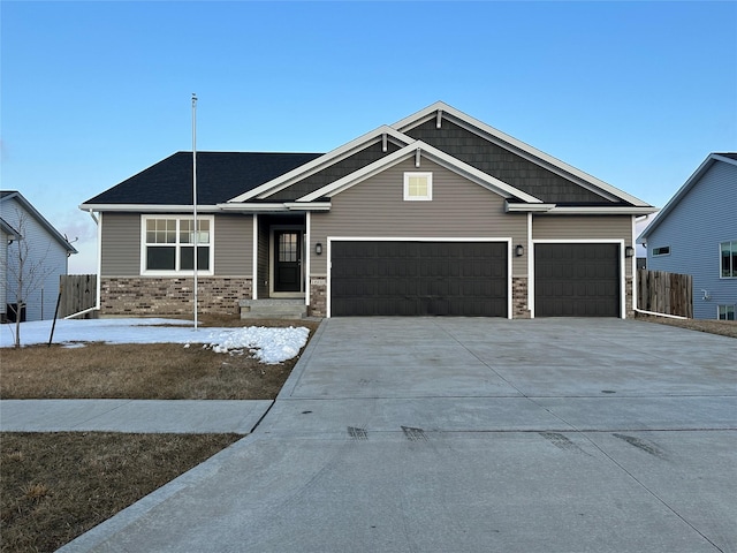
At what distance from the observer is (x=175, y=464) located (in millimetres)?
4188

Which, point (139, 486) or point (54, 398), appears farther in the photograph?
point (54, 398)

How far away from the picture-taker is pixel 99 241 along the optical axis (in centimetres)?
1591

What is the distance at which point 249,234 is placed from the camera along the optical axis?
16188mm

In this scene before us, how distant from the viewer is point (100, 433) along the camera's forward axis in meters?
4.97

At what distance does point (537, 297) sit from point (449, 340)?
6.03 m

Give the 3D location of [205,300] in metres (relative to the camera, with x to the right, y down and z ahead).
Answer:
(-5.16, 0.75, 16.02)

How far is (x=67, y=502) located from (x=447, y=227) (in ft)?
43.2

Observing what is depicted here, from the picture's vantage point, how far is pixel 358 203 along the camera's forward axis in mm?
15398

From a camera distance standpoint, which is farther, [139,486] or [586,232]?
[586,232]

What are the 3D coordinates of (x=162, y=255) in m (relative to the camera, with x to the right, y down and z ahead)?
(-6.52, -0.68, 16.06)

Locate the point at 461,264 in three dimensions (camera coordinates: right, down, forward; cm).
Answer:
(285, -37, 1557)

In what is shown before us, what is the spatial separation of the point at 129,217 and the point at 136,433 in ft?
41.7

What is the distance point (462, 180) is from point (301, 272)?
21.2 ft

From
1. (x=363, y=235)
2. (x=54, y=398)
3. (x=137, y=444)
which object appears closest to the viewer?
(x=137, y=444)

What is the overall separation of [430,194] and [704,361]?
877 cm

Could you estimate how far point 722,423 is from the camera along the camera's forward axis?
530cm

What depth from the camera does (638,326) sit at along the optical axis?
541 inches

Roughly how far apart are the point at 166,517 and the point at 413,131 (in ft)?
54.6

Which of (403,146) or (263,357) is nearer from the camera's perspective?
(263,357)

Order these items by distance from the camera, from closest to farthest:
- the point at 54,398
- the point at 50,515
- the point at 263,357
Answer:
the point at 50,515 → the point at 54,398 → the point at 263,357

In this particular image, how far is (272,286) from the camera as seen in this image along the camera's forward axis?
17.9 meters

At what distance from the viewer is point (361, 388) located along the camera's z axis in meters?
6.82
